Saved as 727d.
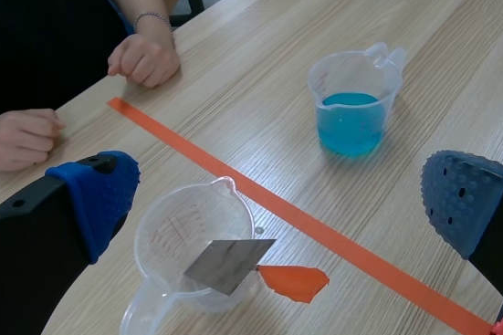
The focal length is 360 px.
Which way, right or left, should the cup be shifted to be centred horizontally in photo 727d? left
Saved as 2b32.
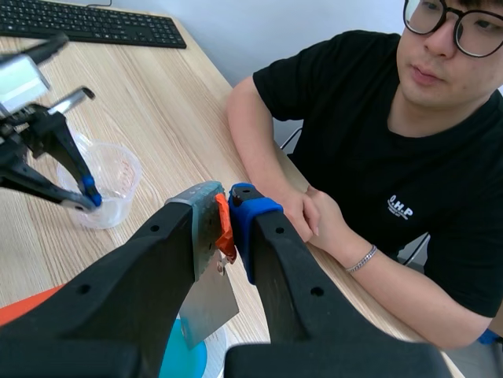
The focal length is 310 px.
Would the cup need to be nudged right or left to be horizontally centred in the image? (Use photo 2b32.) right
